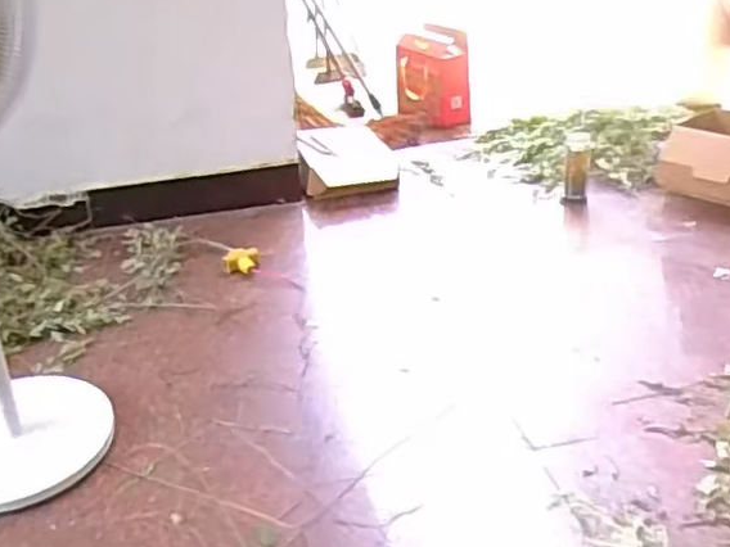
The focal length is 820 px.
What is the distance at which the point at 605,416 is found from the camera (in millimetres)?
1427

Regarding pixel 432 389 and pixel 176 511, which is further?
pixel 432 389

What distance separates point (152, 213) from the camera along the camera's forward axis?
2.204 m

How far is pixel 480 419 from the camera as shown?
1435 mm

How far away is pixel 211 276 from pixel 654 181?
114.8 cm

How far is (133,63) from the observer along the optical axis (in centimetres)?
214.5

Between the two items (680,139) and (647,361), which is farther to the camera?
(680,139)

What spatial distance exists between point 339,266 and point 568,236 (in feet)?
1.922

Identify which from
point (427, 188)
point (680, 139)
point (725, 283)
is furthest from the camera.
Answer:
point (427, 188)

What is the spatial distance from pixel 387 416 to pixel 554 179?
1059mm

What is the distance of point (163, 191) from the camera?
221.5 cm

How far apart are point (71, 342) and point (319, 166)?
3.003 feet

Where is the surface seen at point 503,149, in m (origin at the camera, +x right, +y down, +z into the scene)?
(0.402, -0.368, 2.465)

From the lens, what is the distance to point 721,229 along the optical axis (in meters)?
2.009

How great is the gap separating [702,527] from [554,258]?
0.989m

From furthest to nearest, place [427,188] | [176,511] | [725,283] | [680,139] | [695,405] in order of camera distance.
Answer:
[427,188]
[680,139]
[725,283]
[695,405]
[176,511]

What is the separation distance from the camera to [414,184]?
7.702 ft

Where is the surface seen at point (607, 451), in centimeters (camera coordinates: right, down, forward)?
(37.5, 27.7, 135.3)

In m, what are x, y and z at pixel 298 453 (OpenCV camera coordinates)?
(-0.111, 0.296, 1.362)

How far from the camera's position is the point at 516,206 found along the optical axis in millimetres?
2242

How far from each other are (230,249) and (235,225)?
0.498ft

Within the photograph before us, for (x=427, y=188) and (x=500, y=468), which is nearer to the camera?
(x=500, y=468)

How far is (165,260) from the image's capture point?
197.3cm
